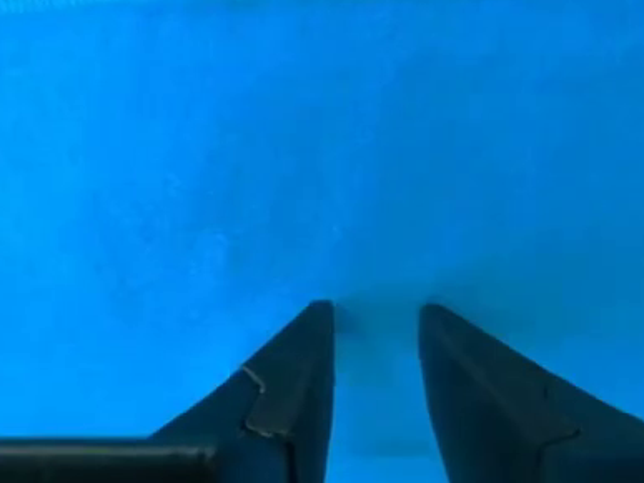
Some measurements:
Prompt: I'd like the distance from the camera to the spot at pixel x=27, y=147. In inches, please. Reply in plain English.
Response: The range from the camera to the spot at pixel x=27, y=147 is 4.0 inches.

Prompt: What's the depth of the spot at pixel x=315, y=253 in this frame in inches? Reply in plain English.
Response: In camera coordinates, the spot at pixel x=315, y=253 has a depth of 4.0 inches.

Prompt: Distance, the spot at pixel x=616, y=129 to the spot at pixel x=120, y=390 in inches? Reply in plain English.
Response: The Euclidean distance from the spot at pixel x=616, y=129 to the spot at pixel x=120, y=390 measures 4.4 inches.

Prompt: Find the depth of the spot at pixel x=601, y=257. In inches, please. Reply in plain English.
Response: From the lens, the spot at pixel x=601, y=257 is about 3.8 inches away.

